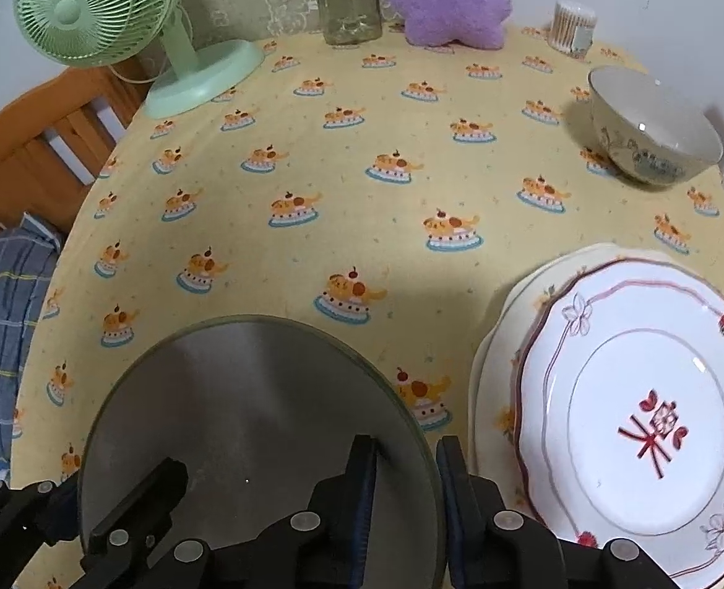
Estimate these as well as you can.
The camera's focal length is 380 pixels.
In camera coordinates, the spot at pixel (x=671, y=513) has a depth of 4.9 inches.
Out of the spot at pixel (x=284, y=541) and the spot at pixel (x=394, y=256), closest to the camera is the spot at pixel (x=284, y=541).
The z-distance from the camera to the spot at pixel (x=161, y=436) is 5.0 inches.
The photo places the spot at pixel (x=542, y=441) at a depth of 5.5 inches.
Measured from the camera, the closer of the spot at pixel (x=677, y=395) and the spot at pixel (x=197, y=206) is the spot at pixel (x=677, y=395).
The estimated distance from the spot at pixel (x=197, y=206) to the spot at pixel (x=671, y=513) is 15.7 inches.
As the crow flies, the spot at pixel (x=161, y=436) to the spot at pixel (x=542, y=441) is 6.2 inches.
